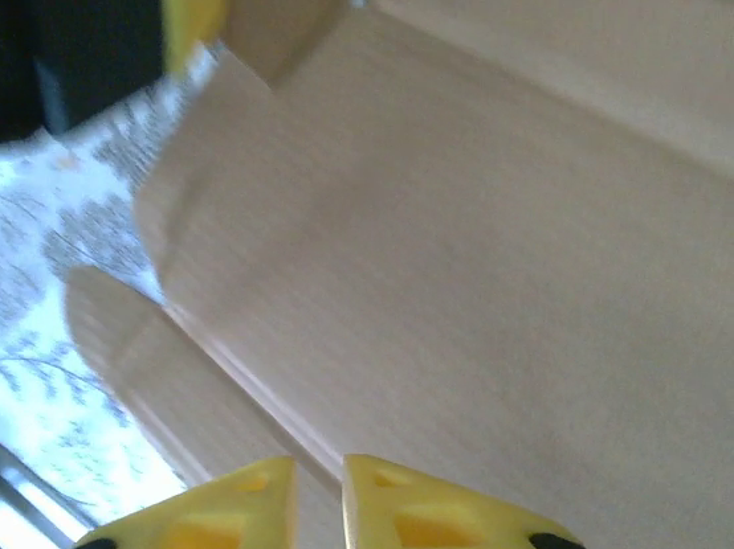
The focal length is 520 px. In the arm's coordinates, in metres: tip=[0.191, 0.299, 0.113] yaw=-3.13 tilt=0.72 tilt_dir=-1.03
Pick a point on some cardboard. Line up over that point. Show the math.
Cardboard: at (456, 270)
Spot straight below the gripper: (433, 424)
Offset right in the image ≈ 0.013 m
Offset up in the image ≈ 0.055 m
Image right, in the arm's axes = (cos(yaw), sin(yaw)) = (cos(-3.13), sin(-3.13)) = (-1.000, -0.012)
Image up, in the arm's axes = (-sin(yaw), cos(yaw)) = (0.012, -1.000)
Move = offset right × image right + offset up × image up = 0.013 × (-1.000, -0.012) + 0.055 × (0.012, -1.000) = (-0.012, -0.055) m
Target = tip + move = (0.191, 0.299) + (-0.012, -0.055) = (0.179, 0.244) m
Distance to move = √((-0.012)² + (-0.055)²) = 0.056 m
Lined up to begin with (within 0.02 m)? 0.056 ≥ 0.02, so no
